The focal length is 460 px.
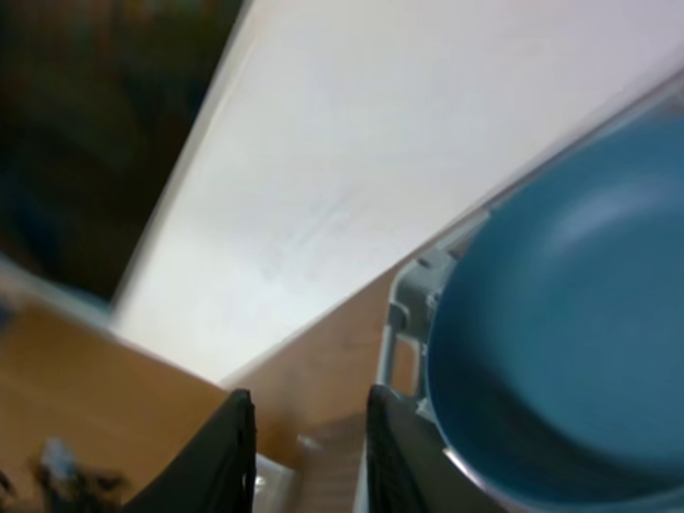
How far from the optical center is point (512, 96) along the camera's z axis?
0.510m

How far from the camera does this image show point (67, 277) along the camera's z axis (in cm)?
119.0

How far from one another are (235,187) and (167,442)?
83.6 centimetres

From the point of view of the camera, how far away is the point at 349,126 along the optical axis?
0.578 metres

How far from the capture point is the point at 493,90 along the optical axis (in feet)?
1.669

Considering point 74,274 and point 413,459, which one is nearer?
point 413,459

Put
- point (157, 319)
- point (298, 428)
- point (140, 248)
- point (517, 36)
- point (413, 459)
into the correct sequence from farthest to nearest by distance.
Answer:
point (157, 319)
point (140, 248)
point (298, 428)
point (517, 36)
point (413, 459)

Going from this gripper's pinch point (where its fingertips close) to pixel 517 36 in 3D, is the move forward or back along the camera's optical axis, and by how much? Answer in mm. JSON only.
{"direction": "forward", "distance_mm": 369}

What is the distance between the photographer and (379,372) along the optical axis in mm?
427

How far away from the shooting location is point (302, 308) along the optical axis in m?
0.922

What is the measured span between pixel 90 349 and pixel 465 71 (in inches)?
45.49

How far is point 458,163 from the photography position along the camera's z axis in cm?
58.7

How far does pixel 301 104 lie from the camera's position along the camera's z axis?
0.568 meters

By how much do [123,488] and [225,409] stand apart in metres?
0.658

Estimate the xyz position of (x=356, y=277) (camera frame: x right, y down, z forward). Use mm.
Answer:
(24, 35, 807)

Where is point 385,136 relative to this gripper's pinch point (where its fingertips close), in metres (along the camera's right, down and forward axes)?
(0.062, -0.183, 0.484)

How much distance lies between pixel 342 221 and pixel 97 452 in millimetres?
895

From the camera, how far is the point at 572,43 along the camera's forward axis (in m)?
0.459

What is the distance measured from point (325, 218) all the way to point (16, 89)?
3.514ft

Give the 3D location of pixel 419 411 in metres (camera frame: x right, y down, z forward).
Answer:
(0.067, 0.136, 0.415)

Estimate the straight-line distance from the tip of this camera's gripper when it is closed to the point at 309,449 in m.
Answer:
0.649

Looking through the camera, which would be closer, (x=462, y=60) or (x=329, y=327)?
(x=462, y=60)

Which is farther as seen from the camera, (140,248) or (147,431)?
(147,431)

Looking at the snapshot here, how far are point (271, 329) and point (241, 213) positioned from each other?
360 mm

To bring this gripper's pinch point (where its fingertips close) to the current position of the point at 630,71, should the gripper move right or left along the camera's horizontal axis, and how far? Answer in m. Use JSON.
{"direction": "right", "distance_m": 0.286}

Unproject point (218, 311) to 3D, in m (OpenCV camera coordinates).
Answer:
(-0.275, 0.122, 1.010)

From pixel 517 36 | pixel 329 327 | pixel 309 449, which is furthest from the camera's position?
pixel 329 327
